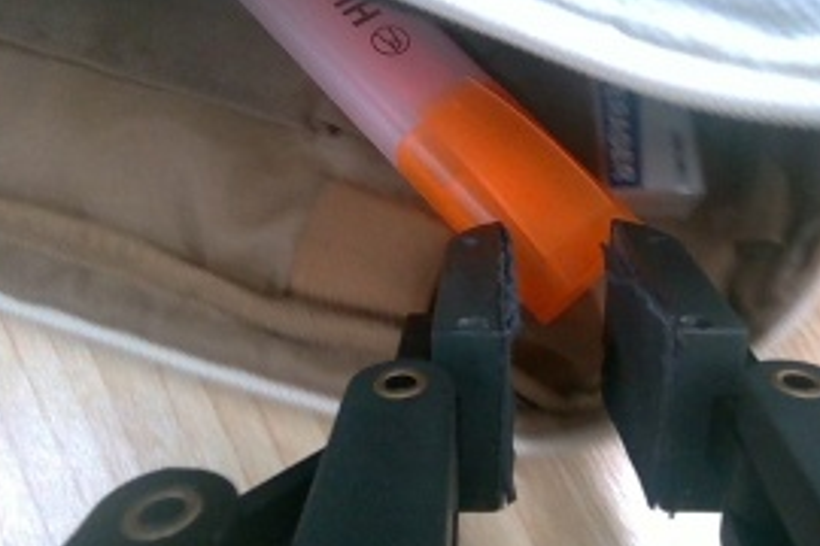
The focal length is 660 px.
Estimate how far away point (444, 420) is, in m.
0.063
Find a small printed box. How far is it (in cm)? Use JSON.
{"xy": [648, 150], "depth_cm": 12.3}
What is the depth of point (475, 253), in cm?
8.6
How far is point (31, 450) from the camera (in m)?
0.115
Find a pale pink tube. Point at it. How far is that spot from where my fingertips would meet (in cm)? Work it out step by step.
Where the fingertips would meet: at (552, 277), depth ≈ 11.2 cm
Pale pink tube: at (466, 134), depth ≈ 9.7 cm
Ahead = object depth - fingertip depth = 9.7 - 11.2 = -1.5 cm
Right of the fingertips ≈ -1.4 cm
Down from the fingertips ≈ -2.2 cm
Straight-line distance = √(ahead² + right² + down²) = √((-1.5)² + (-1.4)² + (-2.2)²) = 3.0 cm
